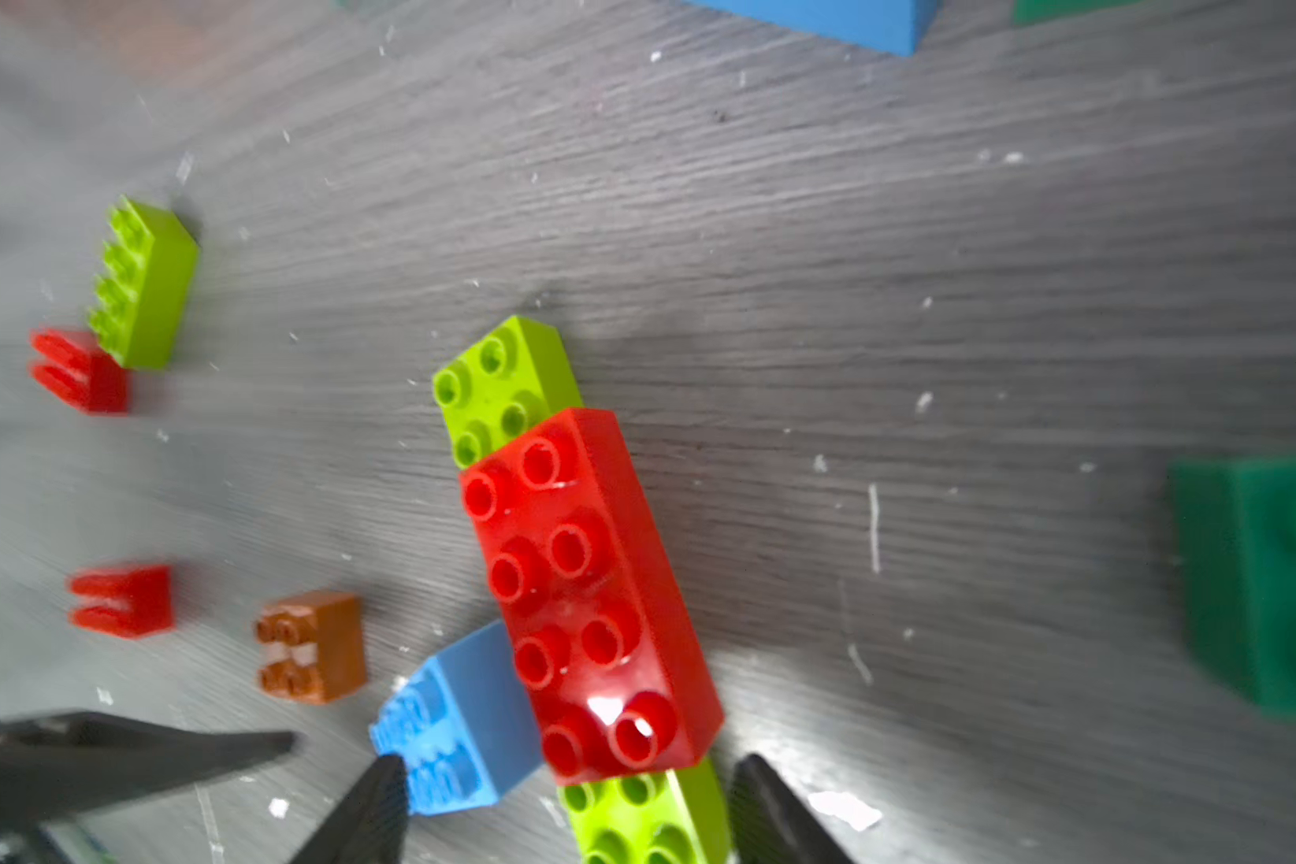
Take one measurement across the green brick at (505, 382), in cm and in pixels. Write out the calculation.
Physical size ~ 3.5 cm
Endpoints: (443, 416), (564, 351)
Apparent size = sqrt((564 - 443)**2 + (416 - 351)**2) = 137 px
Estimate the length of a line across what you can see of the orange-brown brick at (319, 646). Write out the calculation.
Physical size ~ 3.3 cm
Endpoints: (268, 651), (363, 643)
Apparent size = sqrt((363 - 268)**2 + (651 - 643)**2) = 95 px
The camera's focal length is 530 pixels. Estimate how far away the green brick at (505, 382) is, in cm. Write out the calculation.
Distance from the camera = focal length * physical size / apparent size = 530 * 3.5 / 137 = 13.5 cm
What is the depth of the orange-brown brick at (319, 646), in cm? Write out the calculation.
Distance from the camera = focal length * physical size / apparent size = 530 * 3.3 / 95 = 18.4 cm
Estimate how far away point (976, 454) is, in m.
0.100
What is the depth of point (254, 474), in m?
0.232
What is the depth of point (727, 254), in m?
0.122
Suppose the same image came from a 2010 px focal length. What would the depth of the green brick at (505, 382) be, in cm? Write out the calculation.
Distance from the camera = focal length * physical size / apparent size = 2010 * 3.5 / 137 = 51.4 cm
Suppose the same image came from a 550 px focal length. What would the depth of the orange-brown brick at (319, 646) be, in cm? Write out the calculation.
Distance from the camera = focal length * physical size / apparent size = 550 * 3.3 / 95 = 19.1 cm
